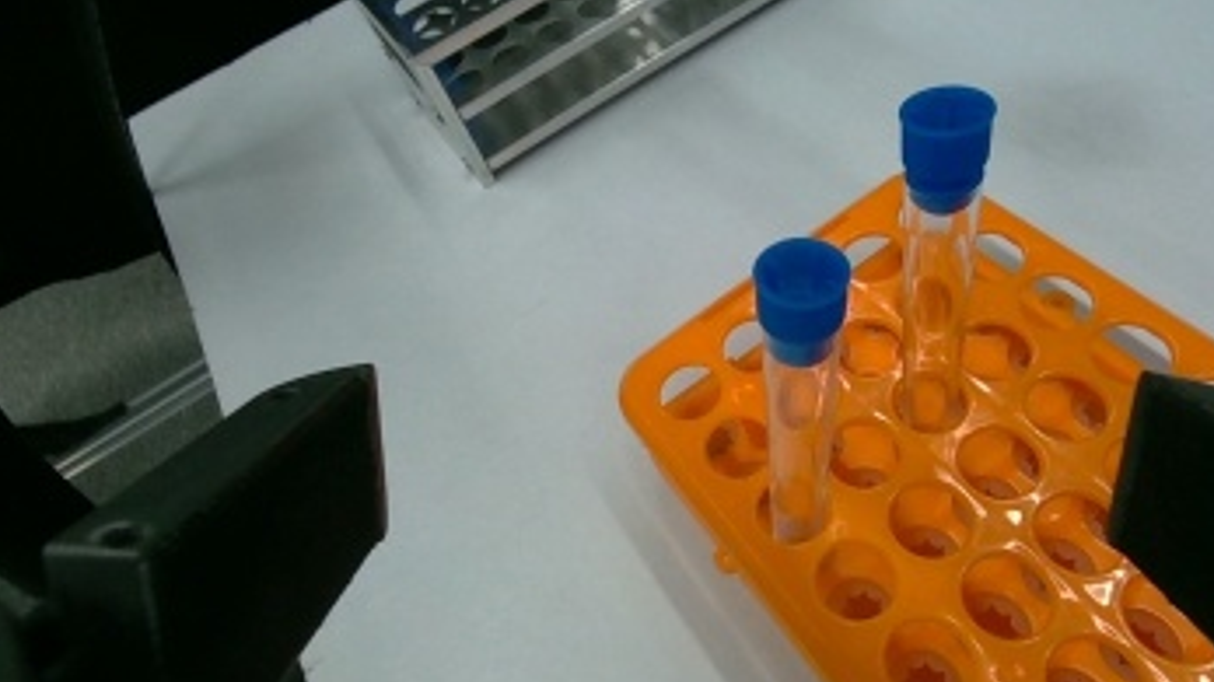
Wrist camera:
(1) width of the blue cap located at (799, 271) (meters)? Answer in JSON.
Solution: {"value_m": 0.014}
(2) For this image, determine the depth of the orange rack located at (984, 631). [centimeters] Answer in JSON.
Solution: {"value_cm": 16.4}
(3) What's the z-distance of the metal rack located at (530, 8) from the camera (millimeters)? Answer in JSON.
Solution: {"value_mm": 334}
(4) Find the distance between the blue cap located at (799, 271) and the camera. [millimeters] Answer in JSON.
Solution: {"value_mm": 127}
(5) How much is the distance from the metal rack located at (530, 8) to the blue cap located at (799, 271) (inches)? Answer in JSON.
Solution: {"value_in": 10.2}
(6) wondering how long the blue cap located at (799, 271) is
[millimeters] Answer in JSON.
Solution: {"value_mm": 22}
